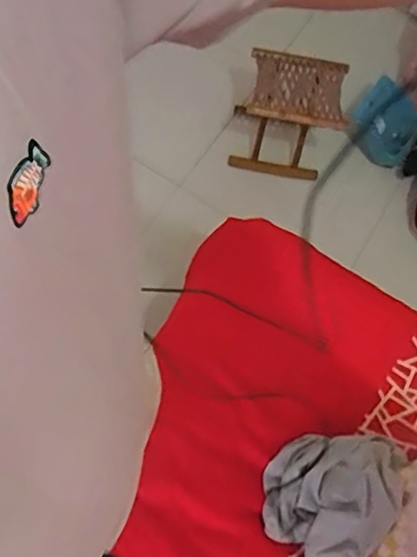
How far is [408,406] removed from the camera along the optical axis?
1191 mm

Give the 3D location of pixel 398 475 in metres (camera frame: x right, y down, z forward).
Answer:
(0.331, 0.342, 1.028)

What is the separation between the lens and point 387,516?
3.270ft

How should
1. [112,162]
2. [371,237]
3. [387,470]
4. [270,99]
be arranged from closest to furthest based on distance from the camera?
[112,162], [387,470], [270,99], [371,237]

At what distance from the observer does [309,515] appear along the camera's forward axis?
1.045 meters

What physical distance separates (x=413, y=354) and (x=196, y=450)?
0.497 m

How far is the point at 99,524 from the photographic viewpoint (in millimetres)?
393

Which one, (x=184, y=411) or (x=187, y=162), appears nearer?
(x=184, y=411)

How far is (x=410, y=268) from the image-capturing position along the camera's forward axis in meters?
1.947

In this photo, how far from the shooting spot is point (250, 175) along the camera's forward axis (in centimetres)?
185.2

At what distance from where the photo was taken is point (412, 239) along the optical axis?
6.453 feet

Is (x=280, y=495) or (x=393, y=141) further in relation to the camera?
(x=393, y=141)

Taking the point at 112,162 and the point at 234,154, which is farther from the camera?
the point at 234,154

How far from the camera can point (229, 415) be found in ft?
3.570

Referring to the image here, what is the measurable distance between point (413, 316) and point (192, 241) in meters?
0.721

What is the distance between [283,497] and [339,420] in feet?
0.568

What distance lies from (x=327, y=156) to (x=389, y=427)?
1082mm

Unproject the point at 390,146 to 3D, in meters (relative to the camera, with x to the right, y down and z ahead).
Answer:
(0.603, -0.438, 1.870)

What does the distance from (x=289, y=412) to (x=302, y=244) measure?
0.364 meters

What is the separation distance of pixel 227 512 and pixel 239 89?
50.06 inches

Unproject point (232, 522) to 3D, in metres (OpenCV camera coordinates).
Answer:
(0.043, 0.434, 1.054)

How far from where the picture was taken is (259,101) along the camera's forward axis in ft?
5.230

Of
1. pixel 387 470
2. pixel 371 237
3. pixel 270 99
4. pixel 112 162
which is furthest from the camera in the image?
pixel 371 237
